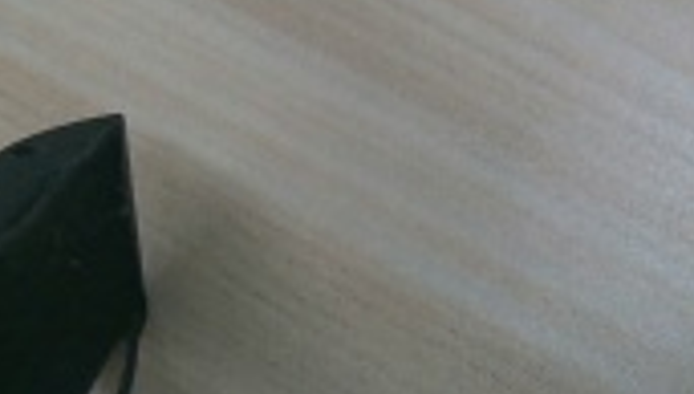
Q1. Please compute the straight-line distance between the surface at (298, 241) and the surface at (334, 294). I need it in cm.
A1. approximately 0.8 centimeters

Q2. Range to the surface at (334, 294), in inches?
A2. approximately 4.1 inches

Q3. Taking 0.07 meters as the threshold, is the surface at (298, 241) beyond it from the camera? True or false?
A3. true

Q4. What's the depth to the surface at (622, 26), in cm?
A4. approximately 11.3 centimeters

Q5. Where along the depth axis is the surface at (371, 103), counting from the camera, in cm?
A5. approximately 11.2 centimeters

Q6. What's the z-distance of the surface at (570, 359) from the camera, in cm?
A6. approximately 9.8 centimeters

